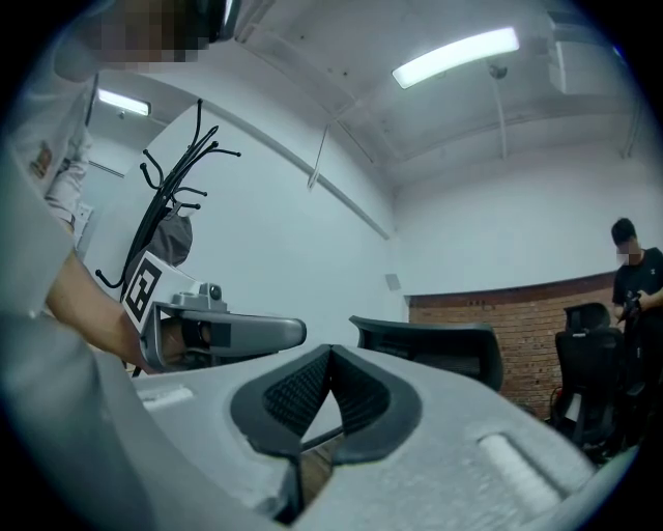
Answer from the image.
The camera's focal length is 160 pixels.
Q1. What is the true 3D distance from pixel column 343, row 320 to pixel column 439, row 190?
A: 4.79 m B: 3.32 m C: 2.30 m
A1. C

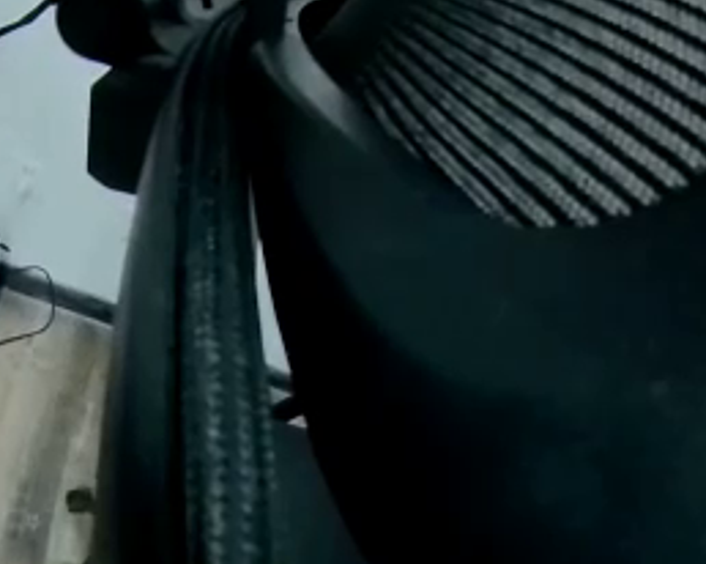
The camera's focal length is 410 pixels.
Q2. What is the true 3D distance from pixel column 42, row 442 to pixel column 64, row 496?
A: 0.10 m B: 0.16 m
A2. B

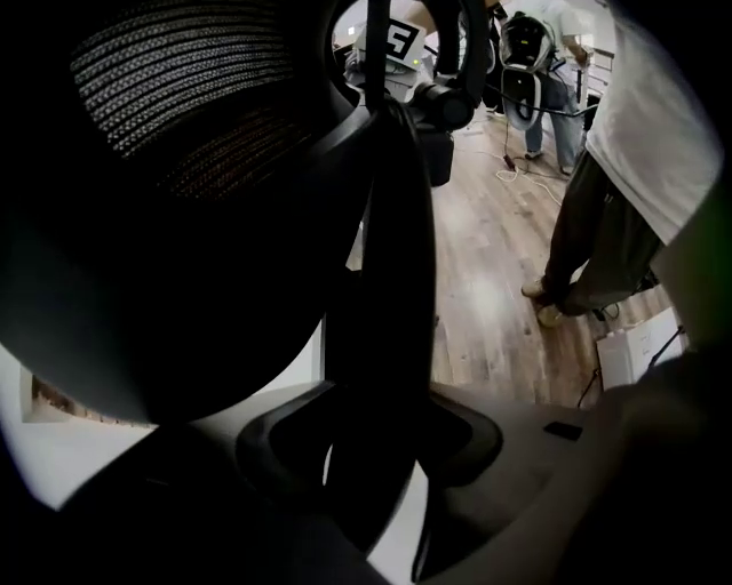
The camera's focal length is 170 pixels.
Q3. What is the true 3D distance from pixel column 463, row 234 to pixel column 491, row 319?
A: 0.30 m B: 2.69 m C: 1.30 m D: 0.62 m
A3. D

